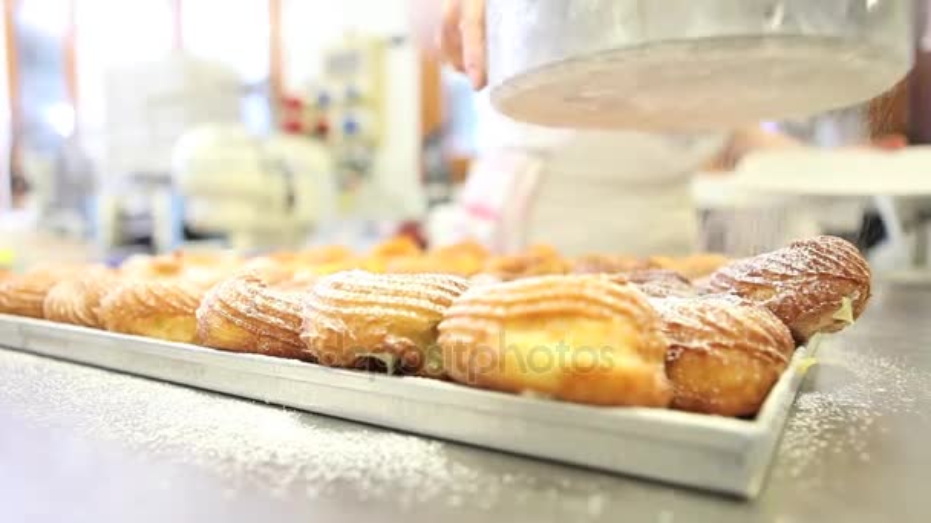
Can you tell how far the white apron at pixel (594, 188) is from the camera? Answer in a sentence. The picture puts the white apron at pixel (594, 188) at a depth of 1.48 meters.
